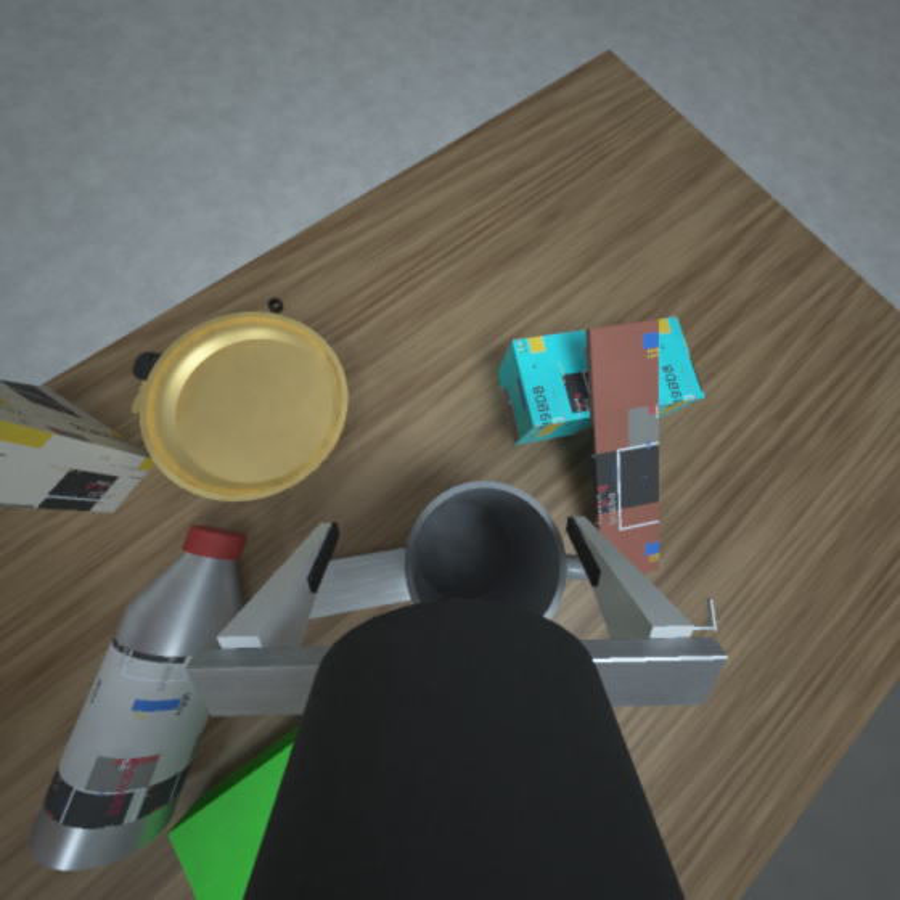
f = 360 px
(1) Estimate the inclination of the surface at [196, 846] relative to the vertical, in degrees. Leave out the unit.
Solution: 90
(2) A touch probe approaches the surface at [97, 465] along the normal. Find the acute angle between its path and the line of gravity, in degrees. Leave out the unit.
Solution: 90
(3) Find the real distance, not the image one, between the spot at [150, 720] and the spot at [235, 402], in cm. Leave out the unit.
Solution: 18
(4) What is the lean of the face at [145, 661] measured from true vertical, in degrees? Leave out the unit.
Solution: 83
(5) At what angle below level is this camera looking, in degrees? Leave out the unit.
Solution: 77
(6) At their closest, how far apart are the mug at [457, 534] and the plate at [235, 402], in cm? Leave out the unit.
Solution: 7
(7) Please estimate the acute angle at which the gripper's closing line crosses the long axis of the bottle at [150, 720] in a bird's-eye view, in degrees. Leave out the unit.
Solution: 74
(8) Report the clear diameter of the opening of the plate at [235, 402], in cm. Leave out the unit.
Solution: 12
